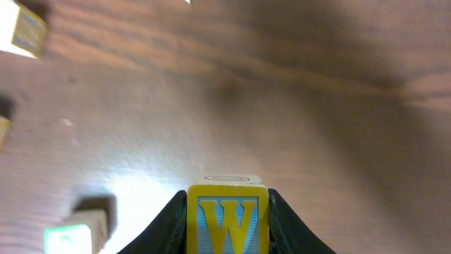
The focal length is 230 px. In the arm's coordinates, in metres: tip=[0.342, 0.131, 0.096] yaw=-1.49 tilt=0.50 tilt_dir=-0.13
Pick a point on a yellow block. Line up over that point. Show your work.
Yellow block: pixel (227, 228)
Going straight down, the gripper lands at: (222, 209)
Gap right in the picture ≈ 0.000 m
Gap up in the picture ≈ -0.002 m
Picture right, in the arm's axes = (cos(yaw), sin(yaw)) = (cos(-1.49), sin(-1.49)) = (0.081, -0.997)
Picture up, in the arm's axes = (-sin(yaw), cos(yaw)) = (0.997, 0.081)
Move = gap right · picture right + gap up · picture up = 0.000 · (0.081, -0.997) + (-0.002) · (0.997, 0.081) = (-0.002, 0.000) m
New position = tip + move = (0.342, 0.131) + (-0.002, 0.000) = (0.340, 0.131) m
Length of the move = √((-0.002)² + 0.000²) = 0.002 m
Lined up before moving (within 0.02 m)? 0.002 < 0.02, so yes
